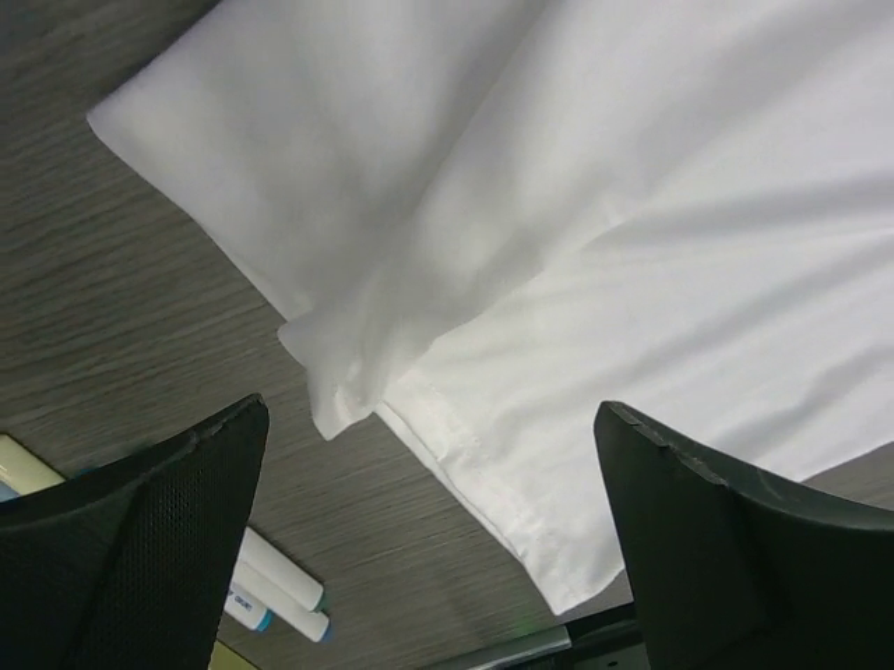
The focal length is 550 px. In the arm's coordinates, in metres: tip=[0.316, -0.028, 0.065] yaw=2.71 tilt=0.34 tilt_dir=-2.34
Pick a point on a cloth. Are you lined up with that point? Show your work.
Cloth: pixel (513, 215)
Where the gripper would land: (419, 308)
Gap right in the image ≈ 0.032 m
Gap up in the image ≈ 0.033 m
Image right, in the arm's axes = (cos(yaw), sin(yaw)) = (cos(2.71), sin(2.71)) = (-0.908, 0.418)
Image up, in the arm's axes = (-sin(yaw), cos(yaw)) = (-0.418, -0.908)
Move = gap right · image right + gap up · image up = 0.032 · (-0.908, 0.418) + 0.033 · (-0.418, -0.908) = (-0.043, -0.017) m
New position = tip + move = (0.316, -0.028) + (-0.043, -0.017) = (0.273, -0.045) m
Length of the move = √((-0.043)² + (-0.017)²) = 0.046 m
Lined up (within 0.02 m)? 0.046 ≥ 0.02, so no
